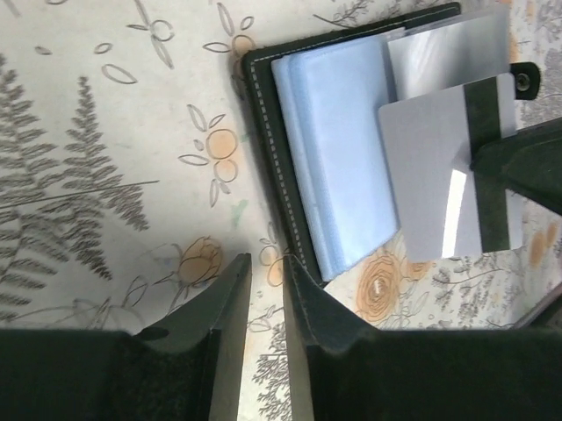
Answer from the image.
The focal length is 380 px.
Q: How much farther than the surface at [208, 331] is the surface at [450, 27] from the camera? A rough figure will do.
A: approx. 0.10 metres
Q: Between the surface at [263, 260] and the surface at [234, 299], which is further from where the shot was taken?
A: the surface at [263, 260]
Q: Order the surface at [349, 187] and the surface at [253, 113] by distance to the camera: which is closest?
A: the surface at [253, 113]
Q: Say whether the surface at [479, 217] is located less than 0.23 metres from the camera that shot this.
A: yes
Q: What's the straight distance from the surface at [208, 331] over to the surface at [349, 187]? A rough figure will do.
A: approx. 0.11 metres
